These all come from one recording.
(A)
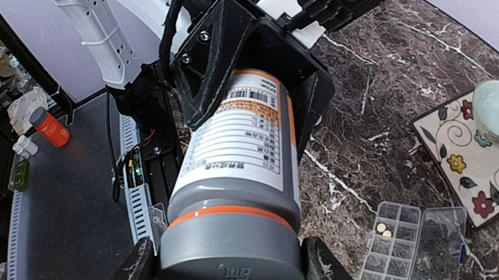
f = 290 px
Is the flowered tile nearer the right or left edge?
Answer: right
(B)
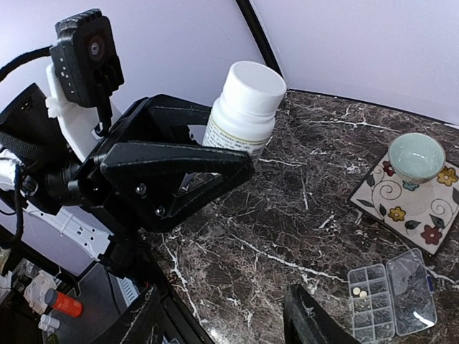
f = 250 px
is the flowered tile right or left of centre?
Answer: right
